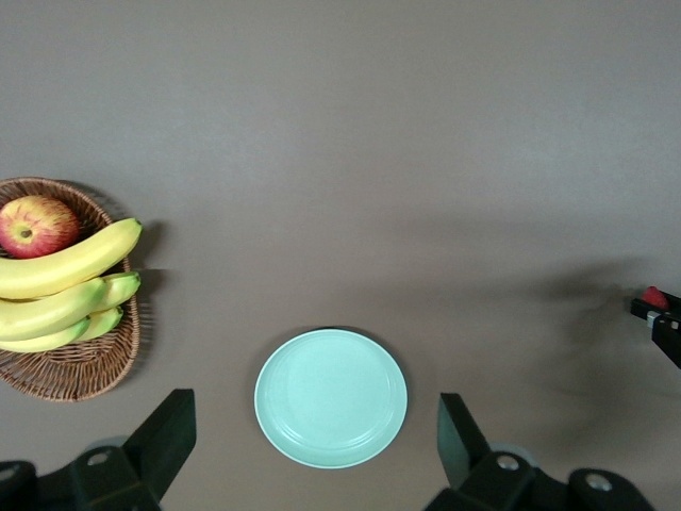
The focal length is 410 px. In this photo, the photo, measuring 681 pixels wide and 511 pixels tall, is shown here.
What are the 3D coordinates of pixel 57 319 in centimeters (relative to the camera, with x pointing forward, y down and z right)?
(43.0, 6.3, -30.1)

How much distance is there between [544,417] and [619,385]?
112 mm

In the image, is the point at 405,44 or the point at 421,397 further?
the point at 421,397

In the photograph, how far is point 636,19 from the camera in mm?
479

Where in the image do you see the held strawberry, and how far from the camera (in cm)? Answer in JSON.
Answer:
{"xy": [653, 300], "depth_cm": 50.0}

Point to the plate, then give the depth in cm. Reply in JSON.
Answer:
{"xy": [331, 398], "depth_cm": 55.9}

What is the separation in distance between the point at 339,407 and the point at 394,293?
0.174 metres

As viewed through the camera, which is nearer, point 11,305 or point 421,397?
point 11,305

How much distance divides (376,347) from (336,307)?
7.2 cm

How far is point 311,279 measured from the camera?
20.87 inches

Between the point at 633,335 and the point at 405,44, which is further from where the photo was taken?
the point at 633,335

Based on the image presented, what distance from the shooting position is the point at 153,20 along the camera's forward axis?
46.8 centimetres

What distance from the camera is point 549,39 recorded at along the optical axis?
0.481m

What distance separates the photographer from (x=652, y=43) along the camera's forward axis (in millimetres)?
484

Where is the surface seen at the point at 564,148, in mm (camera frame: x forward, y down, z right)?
(505, -138, 272)

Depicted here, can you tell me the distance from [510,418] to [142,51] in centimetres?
66.5

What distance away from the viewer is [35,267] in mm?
433

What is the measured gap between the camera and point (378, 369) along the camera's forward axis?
55.1 cm

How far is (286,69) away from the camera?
48.2 centimetres
